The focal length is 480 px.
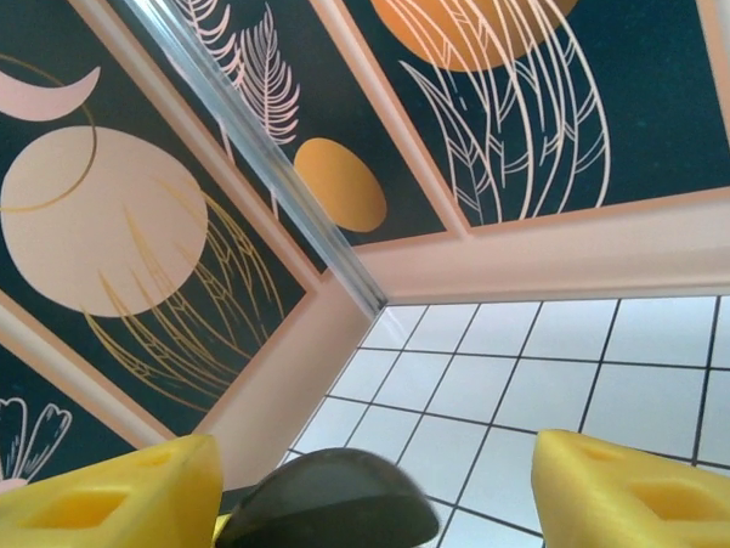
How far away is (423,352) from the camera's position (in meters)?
0.714

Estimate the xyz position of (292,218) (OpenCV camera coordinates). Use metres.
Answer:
(-0.126, -0.096, 0.830)

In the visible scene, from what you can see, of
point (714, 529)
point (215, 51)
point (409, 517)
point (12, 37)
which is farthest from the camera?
point (215, 51)

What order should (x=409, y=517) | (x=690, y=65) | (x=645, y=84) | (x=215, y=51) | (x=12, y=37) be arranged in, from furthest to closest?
1. (x=215, y=51)
2. (x=12, y=37)
3. (x=645, y=84)
4. (x=690, y=65)
5. (x=409, y=517)

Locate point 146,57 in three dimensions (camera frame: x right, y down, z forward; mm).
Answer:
(-312, -308, 682)

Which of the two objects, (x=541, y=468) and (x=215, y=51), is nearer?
(x=541, y=468)

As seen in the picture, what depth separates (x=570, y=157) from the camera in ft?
1.738

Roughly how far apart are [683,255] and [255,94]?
60.9 centimetres

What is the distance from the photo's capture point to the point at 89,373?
608 millimetres

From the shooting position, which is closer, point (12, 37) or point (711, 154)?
point (711, 154)

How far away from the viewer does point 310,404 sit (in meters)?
0.778

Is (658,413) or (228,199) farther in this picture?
(228,199)

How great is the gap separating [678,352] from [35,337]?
28.46 inches

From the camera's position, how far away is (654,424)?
0.444 m

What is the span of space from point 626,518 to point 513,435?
0.500 metres

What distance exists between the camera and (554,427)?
50.1 cm

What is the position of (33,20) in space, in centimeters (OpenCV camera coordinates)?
(-41.0, -31.4, 59.3)

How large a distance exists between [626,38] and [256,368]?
2.103ft

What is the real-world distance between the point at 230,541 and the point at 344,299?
0.806 m

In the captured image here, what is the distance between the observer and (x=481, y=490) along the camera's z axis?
1.612ft

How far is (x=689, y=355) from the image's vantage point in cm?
47.6

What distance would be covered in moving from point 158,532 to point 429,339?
2.224 ft

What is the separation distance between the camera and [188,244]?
708 mm
